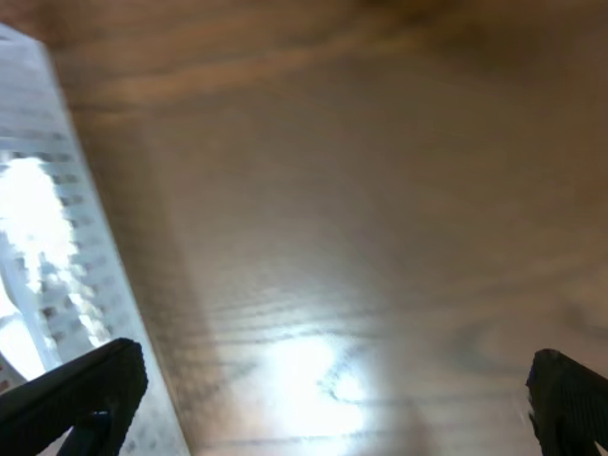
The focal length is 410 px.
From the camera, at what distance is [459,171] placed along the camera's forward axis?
9.74 inches

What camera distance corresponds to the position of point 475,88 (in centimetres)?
23.8

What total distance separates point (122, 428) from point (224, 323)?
19.7cm

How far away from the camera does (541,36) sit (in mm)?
227

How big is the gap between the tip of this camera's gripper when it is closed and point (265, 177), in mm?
186

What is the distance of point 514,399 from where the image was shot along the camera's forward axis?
268mm

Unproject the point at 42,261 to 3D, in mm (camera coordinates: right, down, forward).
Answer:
(-131, 17, 216)

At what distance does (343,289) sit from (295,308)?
0.116 feet

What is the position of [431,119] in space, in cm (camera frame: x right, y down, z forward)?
(7.8, -6.6, 24.5)

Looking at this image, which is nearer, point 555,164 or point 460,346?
point 555,164

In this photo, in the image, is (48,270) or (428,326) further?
(428,326)

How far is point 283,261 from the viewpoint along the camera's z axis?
274 millimetres

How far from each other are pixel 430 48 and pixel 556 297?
17.5 cm

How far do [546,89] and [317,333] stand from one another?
210 mm

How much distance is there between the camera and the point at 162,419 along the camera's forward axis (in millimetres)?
288

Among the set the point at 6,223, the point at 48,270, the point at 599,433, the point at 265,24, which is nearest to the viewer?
the point at 599,433

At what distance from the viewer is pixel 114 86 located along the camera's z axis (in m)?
0.27

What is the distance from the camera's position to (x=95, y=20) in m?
0.26

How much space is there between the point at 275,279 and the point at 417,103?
0.14 m

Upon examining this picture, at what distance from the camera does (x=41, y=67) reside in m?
0.26

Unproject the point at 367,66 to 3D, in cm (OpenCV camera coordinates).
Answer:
(3.9, -9.7, 24.4)

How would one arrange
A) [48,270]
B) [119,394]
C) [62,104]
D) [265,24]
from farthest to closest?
[62,104]
[265,24]
[48,270]
[119,394]

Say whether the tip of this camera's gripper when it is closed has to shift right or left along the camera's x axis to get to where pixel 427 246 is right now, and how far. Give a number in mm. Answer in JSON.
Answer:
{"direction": "right", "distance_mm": 73}

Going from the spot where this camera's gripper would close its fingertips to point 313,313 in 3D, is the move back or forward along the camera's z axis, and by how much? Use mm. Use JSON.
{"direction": "forward", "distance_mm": 183}

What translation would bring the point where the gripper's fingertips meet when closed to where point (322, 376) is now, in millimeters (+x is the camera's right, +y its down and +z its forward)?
(7, 69, 190)

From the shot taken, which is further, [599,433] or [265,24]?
[265,24]

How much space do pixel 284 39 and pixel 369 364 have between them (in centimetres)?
21.6
